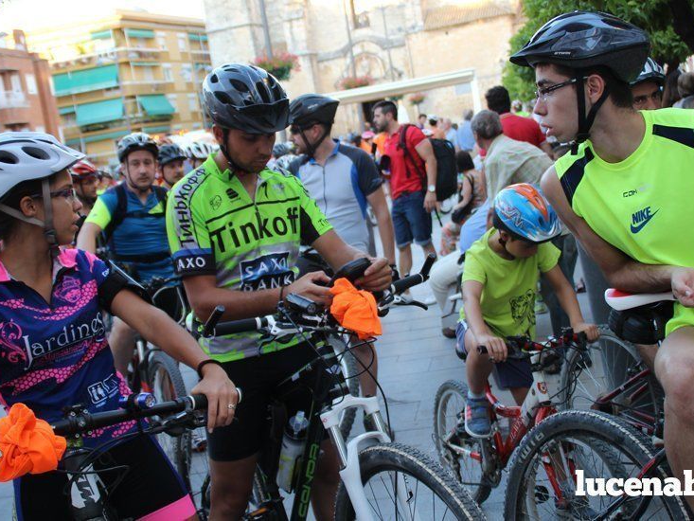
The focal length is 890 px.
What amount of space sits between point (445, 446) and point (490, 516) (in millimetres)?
476

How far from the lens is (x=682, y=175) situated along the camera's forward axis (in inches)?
111

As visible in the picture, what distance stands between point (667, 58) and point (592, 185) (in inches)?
328

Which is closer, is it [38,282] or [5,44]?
[38,282]

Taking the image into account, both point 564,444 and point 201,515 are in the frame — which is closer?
point 564,444

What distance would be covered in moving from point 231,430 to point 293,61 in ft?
159

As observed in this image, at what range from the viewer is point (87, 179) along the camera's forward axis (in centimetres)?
773

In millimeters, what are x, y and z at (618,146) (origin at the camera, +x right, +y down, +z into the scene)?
(898, -377, 2943)

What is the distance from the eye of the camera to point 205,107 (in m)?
3.52

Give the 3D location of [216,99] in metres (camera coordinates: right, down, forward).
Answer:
(-0.50, -0.61, 3.40)

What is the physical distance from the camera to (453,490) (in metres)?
2.74

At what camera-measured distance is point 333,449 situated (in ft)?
11.6

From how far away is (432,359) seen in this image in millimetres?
7990

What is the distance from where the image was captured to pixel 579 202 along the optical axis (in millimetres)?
3019

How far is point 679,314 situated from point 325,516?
1.64 m

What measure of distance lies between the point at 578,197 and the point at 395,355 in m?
5.51

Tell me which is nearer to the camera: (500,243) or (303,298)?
(303,298)

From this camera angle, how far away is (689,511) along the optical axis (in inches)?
107

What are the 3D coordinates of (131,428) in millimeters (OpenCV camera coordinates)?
(-749, 583, 3096)

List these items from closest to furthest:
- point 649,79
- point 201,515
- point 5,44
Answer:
point 201,515, point 649,79, point 5,44

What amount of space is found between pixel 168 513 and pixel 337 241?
1313mm

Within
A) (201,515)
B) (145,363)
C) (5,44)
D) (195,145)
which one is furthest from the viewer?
(5,44)

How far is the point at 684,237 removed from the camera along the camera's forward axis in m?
2.82
